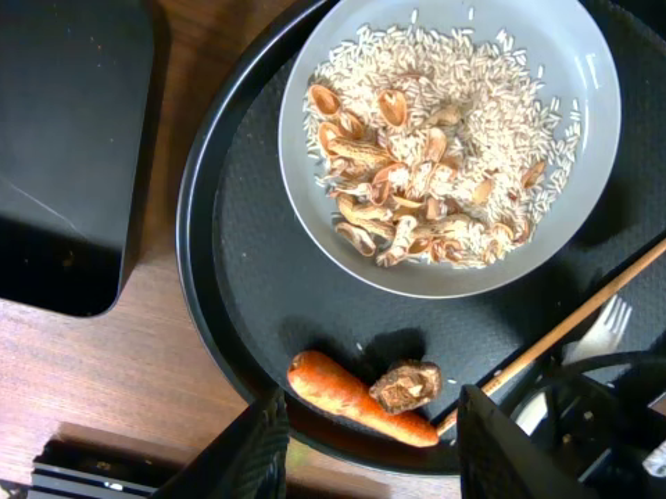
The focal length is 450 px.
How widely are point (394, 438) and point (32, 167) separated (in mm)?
302

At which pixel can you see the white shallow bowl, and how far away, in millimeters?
(597, 83), 233 millimeters

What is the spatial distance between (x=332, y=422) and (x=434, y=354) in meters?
0.092

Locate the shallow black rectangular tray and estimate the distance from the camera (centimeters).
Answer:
(28, 139), 27.4 centimeters

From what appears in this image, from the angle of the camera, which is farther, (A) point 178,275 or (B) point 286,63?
(A) point 178,275

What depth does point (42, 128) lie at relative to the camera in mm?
271

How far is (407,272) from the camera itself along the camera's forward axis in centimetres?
28.9

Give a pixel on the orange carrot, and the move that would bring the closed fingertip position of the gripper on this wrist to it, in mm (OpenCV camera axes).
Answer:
(348, 397), offset (3, 69, 217)

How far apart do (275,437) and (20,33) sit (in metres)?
0.270

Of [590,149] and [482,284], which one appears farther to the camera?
[482,284]

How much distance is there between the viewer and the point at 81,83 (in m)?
0.259

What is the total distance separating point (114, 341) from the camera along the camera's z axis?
336 millimetres

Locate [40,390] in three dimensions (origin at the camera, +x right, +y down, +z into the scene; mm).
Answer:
(-219, 106, 359)

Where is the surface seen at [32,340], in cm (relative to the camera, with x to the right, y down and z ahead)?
(-21.2, 6.5, 33.9)

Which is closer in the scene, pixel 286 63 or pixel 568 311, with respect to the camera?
pixel 286 63

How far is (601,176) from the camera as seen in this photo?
252 mm

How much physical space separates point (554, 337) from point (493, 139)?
157mm

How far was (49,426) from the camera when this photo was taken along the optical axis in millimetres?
375

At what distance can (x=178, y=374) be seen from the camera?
0.345m

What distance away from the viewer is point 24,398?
0.364 meters
